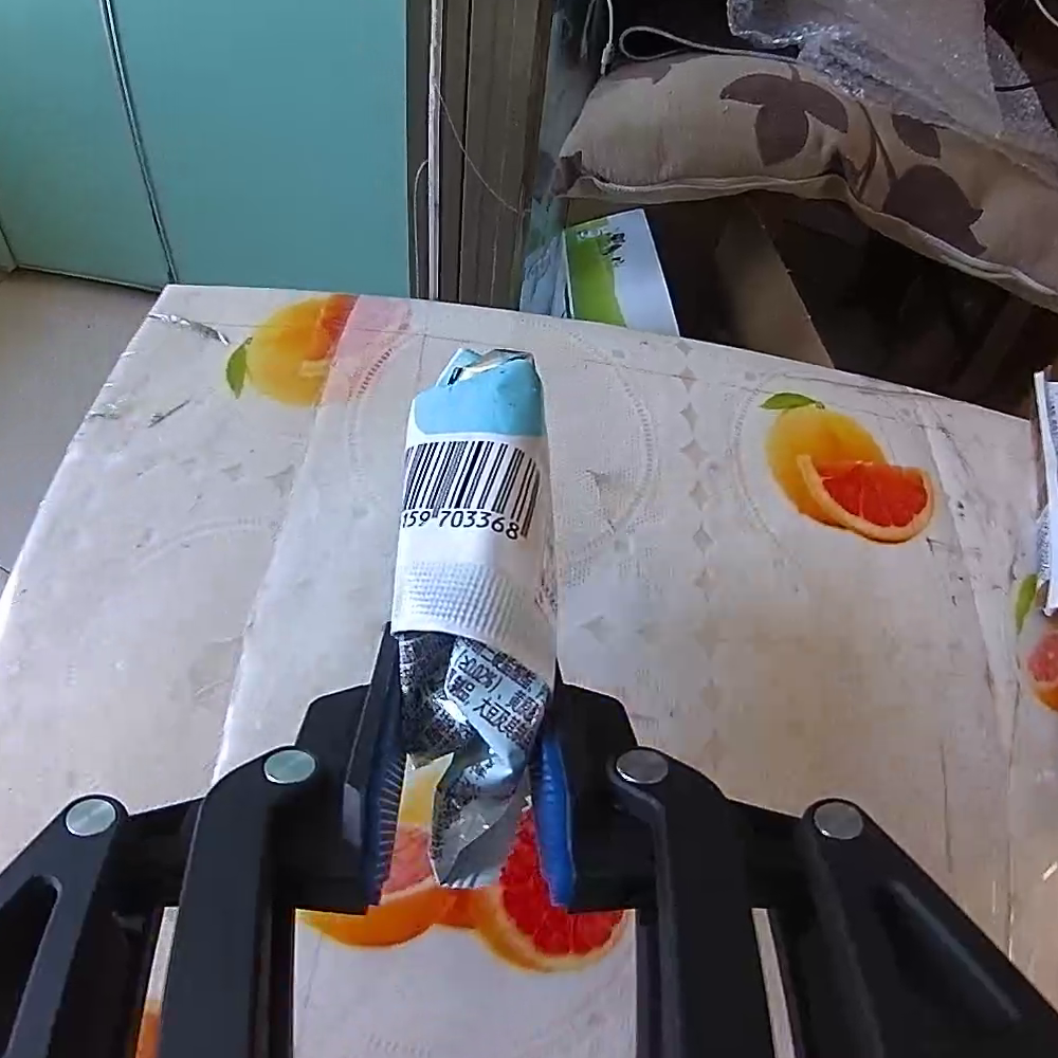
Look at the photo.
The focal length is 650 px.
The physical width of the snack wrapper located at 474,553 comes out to 23 mm.
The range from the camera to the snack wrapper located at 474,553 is 90 mm.
